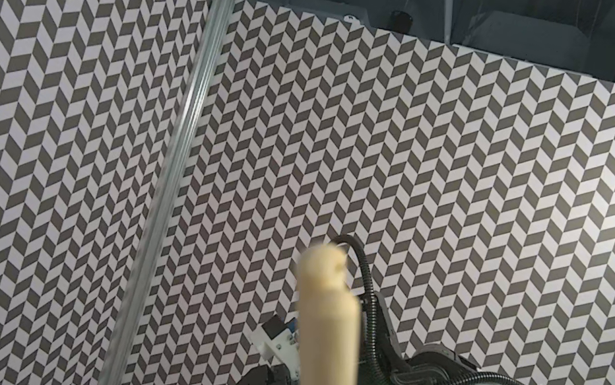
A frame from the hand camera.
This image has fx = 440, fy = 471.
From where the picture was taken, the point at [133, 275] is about 844mm away.
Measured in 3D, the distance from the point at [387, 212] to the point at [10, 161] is 561mm.
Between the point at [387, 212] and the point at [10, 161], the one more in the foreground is the point at [10, 161].
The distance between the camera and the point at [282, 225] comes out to 805mm.
